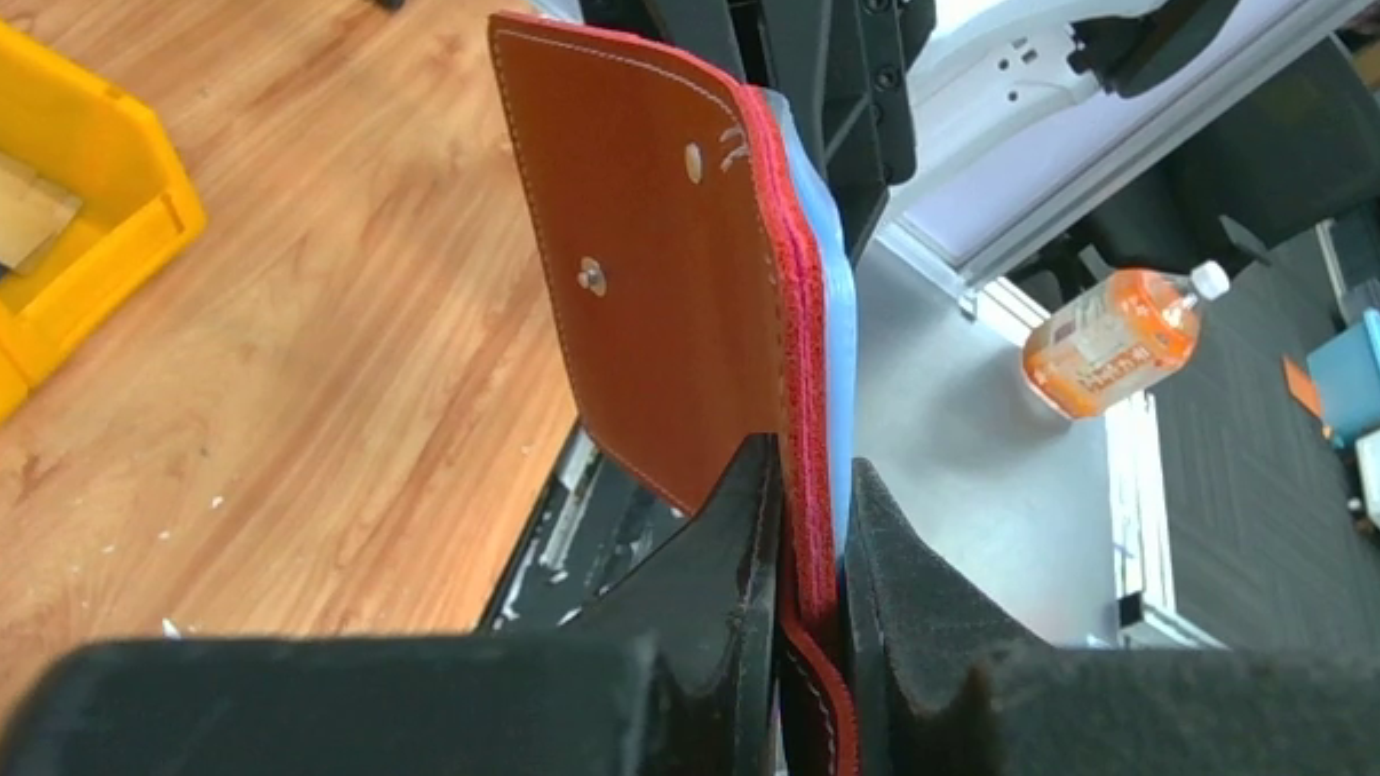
Which vertical rule-of-thirds line is the orange bottle located at (x=1108, y=346) nearer to: left or right? Answer: Right.
Which side should I shove the orange bottle located at (x=1108, y=346) from, left or right, so it slides out of the frame across the more distant side edge? Answer: Right.
